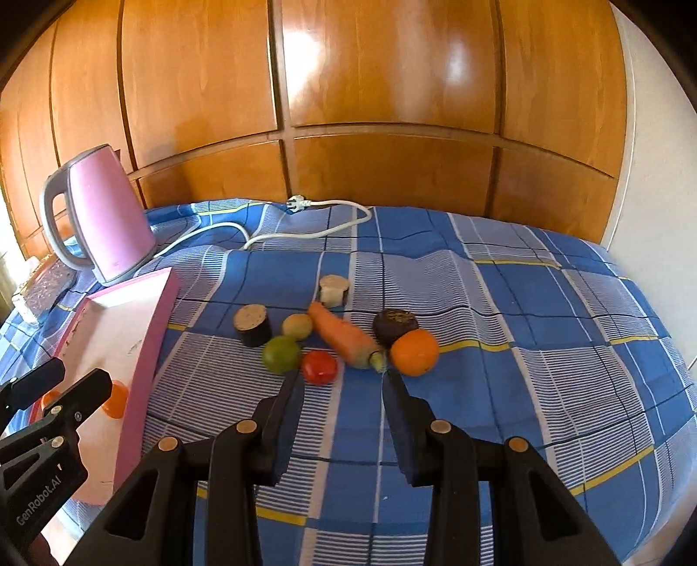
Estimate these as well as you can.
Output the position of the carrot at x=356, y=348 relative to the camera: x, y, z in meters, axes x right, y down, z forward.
[0.012, 0.036, 0.215]
